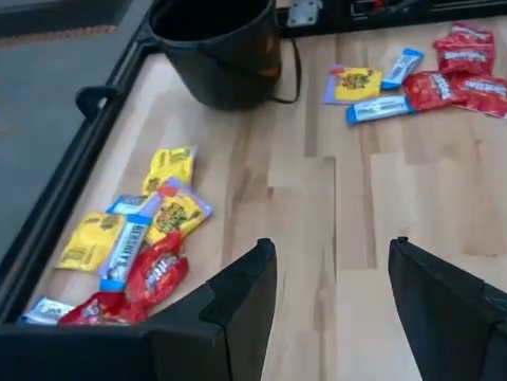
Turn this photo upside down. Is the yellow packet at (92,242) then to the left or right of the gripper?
right
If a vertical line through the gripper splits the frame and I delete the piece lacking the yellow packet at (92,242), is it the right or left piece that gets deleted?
right
